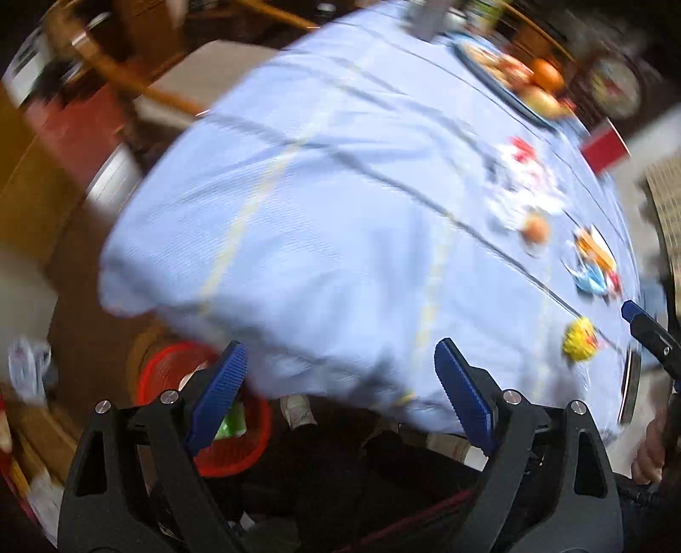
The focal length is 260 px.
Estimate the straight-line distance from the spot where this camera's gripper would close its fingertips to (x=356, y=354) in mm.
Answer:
40

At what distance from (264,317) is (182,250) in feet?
0.247

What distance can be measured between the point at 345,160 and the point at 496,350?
0.217 m

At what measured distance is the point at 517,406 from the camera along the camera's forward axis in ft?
0.202

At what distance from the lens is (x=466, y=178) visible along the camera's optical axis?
247 millimetres

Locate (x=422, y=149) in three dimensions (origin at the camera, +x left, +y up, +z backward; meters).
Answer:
(-0.084, 0.128, -0.242)

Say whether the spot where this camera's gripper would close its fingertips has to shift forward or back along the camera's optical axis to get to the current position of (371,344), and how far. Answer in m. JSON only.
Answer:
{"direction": "forward", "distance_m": 0.039}

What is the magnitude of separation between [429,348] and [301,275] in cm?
10.7

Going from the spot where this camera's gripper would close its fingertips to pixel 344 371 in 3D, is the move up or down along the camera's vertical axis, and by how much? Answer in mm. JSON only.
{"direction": "down", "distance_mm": 29}

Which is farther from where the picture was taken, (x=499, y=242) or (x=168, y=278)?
(x=499, y=242)

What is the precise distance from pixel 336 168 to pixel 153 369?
36.6 centimetres

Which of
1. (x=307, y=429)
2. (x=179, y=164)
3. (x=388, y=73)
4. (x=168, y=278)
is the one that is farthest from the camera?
(x=307, y=429)

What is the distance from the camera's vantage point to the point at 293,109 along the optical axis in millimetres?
217

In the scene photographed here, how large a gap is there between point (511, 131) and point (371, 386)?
0.429 meters

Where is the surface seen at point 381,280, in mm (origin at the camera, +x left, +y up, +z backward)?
(-30, -5, -189)

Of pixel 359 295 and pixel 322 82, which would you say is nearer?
pixel 359 295

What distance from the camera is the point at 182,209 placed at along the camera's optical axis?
0.164 m

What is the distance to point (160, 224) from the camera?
0.157 metres

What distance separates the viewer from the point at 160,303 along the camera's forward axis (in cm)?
15.2

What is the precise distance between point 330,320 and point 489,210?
0.678 feet

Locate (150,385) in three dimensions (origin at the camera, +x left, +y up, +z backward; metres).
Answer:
(0.288, -0.171, -0.292)

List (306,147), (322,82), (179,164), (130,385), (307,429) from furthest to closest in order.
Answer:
(307,429)
(130,385)
(322,82)
(306,147)
(179,164)

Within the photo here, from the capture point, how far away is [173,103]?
0.354m

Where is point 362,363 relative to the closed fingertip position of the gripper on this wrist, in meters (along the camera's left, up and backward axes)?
(-0.014, -0.025, -0.034)

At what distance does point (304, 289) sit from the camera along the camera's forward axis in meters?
0.171

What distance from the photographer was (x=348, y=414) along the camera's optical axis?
0.834 metres

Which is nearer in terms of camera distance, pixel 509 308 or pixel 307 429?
pixel 509 308
